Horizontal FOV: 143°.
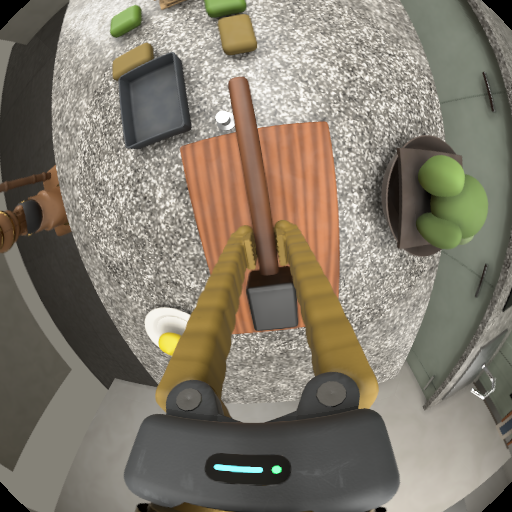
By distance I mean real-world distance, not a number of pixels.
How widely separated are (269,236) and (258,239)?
0.039ft

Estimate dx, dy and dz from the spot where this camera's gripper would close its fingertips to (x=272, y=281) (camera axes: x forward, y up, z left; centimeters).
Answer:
(-2.2, -4.3, -0.6)

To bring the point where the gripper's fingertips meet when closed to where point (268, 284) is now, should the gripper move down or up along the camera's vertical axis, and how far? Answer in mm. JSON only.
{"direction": "down", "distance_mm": 45}

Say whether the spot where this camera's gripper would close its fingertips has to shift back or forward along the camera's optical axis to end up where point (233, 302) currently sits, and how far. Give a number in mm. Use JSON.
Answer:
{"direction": "back", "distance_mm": 98}

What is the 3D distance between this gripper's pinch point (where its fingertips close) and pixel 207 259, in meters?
0.278

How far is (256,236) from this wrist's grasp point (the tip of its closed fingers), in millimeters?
23

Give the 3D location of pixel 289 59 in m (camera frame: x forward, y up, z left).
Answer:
(0.297, 0.427, -0.073)

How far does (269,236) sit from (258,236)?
0.037 ft

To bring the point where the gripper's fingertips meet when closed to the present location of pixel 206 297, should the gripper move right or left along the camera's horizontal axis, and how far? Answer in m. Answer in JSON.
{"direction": "left", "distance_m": 0.040}

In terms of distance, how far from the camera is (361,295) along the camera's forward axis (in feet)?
1.716

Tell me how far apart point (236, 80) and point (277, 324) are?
26.3 cm

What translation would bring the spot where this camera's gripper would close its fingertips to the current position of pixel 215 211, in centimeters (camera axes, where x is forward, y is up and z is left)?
(19.8, 7.9, 9.8)

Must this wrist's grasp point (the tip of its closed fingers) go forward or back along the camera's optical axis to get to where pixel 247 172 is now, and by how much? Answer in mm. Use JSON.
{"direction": "back", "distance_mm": 44}

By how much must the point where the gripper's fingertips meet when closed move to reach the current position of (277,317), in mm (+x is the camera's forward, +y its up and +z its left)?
(-18, -83, -12)

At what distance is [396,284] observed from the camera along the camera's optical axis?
0.505 m

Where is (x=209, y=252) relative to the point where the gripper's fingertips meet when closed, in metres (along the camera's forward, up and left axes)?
(0.238, -0.008, 0.119)

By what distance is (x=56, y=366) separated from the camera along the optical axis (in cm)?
246.6

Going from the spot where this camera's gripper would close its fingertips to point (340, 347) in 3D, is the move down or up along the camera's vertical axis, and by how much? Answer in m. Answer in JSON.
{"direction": "down", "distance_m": 0.052}

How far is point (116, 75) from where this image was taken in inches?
10.75

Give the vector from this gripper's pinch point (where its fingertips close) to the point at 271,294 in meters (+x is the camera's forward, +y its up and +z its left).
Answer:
(-0.028, -0.056, -0.005)
